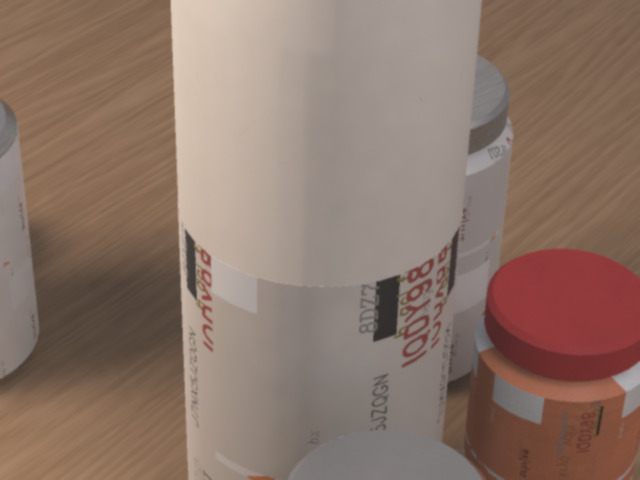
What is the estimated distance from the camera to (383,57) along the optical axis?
16.73 inches

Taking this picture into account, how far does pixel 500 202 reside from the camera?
2.049 feet

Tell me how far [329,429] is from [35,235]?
0.283 meters

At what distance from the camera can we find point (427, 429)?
1.728ft

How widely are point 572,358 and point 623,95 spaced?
358 mm

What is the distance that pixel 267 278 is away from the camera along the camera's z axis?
0.469 meters

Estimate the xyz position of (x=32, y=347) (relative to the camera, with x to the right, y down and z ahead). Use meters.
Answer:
(-0.119, 0.044, 0.671)

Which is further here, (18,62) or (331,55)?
(18,62)

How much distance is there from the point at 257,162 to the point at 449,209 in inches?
2.54

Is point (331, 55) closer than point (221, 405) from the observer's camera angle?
Yes

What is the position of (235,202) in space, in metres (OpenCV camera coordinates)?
(-0.024, -0.011, 0.459)

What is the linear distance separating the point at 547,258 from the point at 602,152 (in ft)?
0.859

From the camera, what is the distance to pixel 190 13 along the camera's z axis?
436mm

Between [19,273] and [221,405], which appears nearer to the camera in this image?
[221,405]

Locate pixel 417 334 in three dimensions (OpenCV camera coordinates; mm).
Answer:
(30, 29, 493)

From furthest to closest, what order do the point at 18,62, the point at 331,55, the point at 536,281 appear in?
the point at 18,62
the point at 536,281
the point at 331,55

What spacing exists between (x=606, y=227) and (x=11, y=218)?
286mm

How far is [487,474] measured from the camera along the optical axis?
22.33 inches

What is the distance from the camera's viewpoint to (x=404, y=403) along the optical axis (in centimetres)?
50.7

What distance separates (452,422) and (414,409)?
0.458ft

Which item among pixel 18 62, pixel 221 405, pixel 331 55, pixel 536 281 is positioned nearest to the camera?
pixel 331 55

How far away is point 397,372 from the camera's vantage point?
0.496 meters

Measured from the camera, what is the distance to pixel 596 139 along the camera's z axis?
0.819 m
